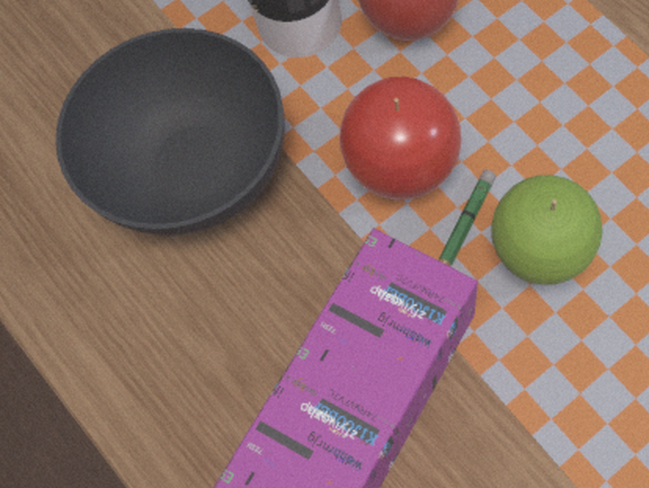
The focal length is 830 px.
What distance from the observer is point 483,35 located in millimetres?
576

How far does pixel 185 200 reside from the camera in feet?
1.82

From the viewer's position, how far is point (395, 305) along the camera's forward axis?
442mm

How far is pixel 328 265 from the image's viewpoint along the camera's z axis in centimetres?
52.9

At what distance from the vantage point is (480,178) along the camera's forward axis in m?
0.53

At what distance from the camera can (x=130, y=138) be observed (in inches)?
22.42

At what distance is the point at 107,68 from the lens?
54.8 cm

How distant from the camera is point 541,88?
0.56m

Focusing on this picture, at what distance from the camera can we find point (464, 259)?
517 mm
